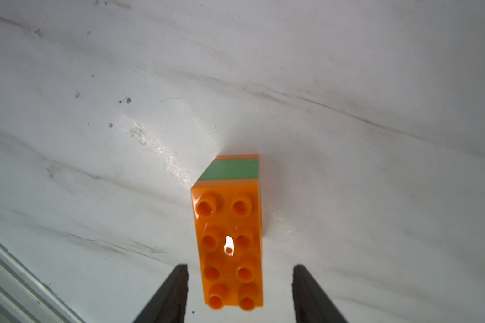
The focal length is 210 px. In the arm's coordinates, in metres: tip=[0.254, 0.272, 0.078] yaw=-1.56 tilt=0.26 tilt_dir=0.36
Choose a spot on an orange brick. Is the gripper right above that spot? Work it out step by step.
Orange brick: pixel (229, 229)
Going straight down, the gripper lands at: (241, 274)
Offset right in the image ~ -0.007 m
Offset up in the image ~ 0.020 m
Image right, in the arm's axes = (cos(yaw), sin(yaw)) = (cos(-1.56), sin(-1.56)) = (0.011, -1.000)
Image up, in the arm's axes = (-sin(yaw), cos(yaw)) = (1.000, 0.011)
Move = offset right * image right + offset up * image up = -0.007 * (0.011, -1.000) + 0.020 * (1.000, 0.011) = (0.020, 0.007) m
Goal = tip + move = (0.254, 0.272) + (0.020, 0.007) = (0.274, 0.279) m
Length of the move = sqrt(0.020**2 + 0.007**2) = 0.021 m
Lined up (within 0.02 m)? 0.021 >= 0.02, so no
